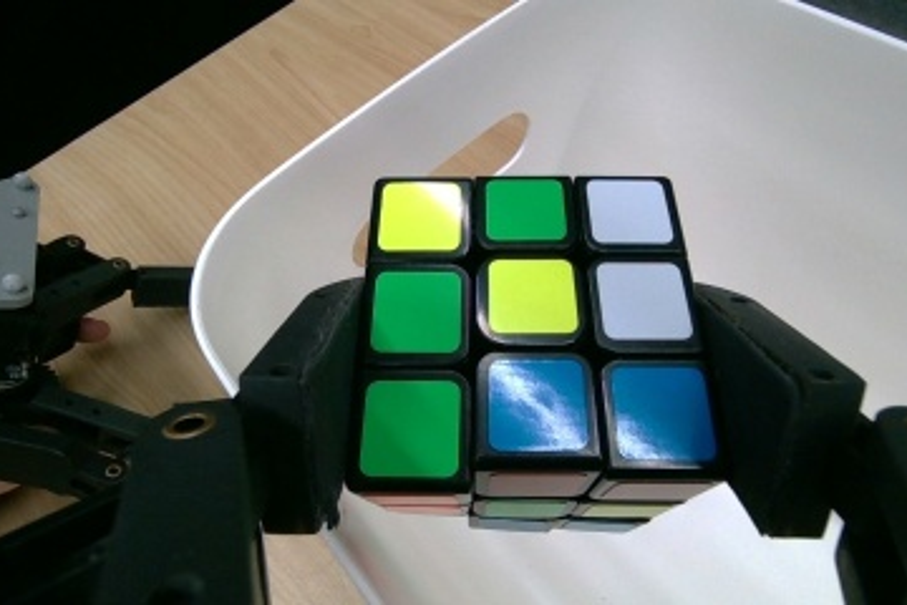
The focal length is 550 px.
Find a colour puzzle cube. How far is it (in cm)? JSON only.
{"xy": [535, 419], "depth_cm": 8.3}
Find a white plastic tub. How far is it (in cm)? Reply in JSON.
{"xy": [827, 139], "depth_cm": 17.0}
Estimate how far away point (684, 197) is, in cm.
22.5
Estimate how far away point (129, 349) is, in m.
0.293
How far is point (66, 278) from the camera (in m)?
0.247
